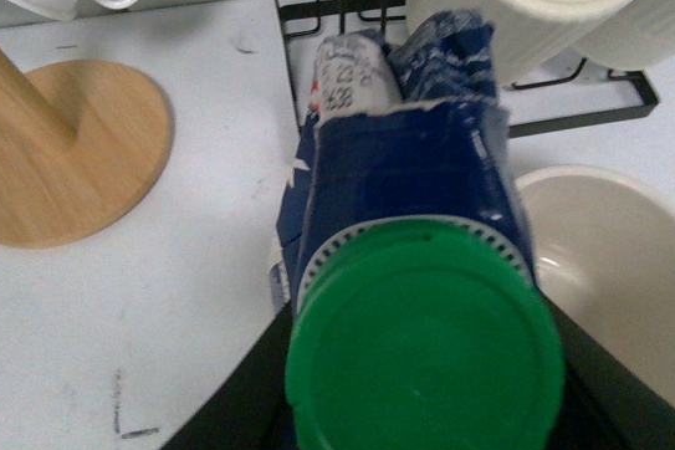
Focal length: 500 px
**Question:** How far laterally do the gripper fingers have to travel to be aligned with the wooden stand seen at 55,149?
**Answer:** Left: 179 millimetres.

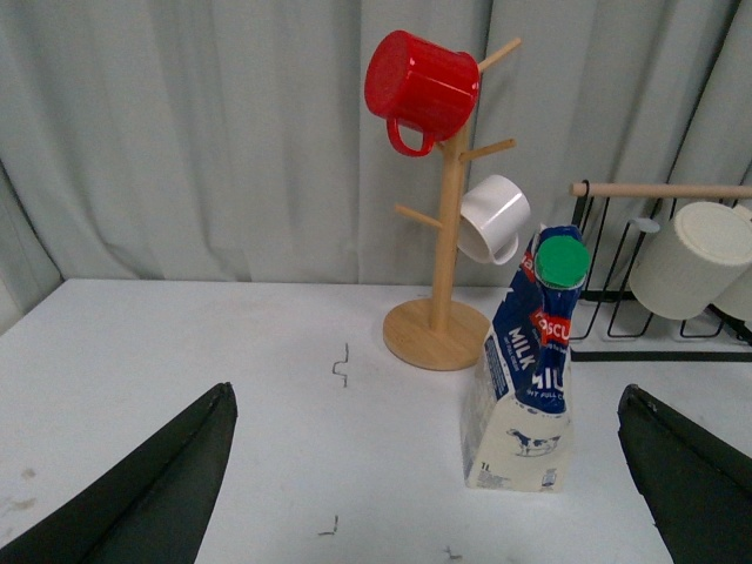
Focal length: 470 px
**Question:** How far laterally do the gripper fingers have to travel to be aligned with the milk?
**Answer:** Right: 92 millimetres.

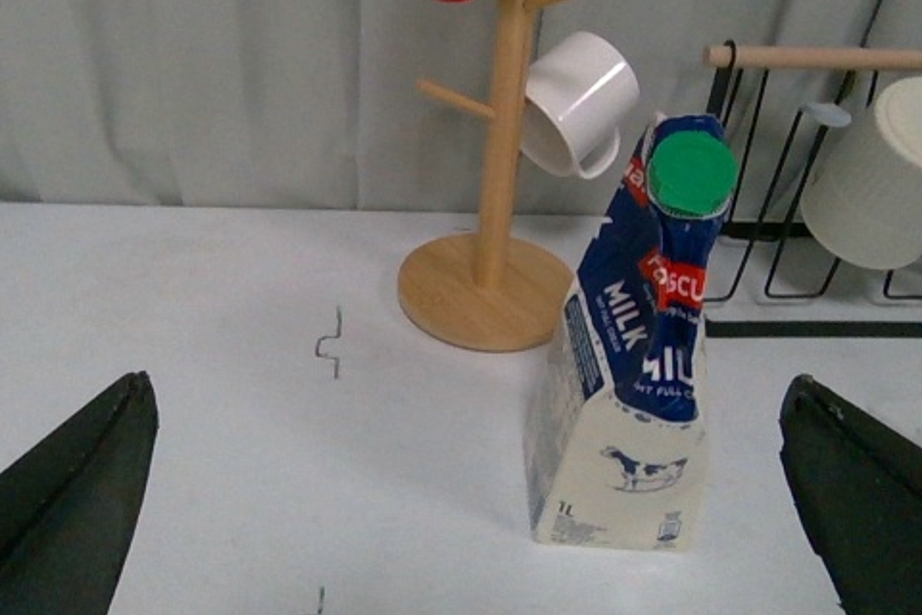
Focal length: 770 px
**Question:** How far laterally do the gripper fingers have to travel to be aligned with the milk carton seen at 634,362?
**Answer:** Right: 90 millimetres.

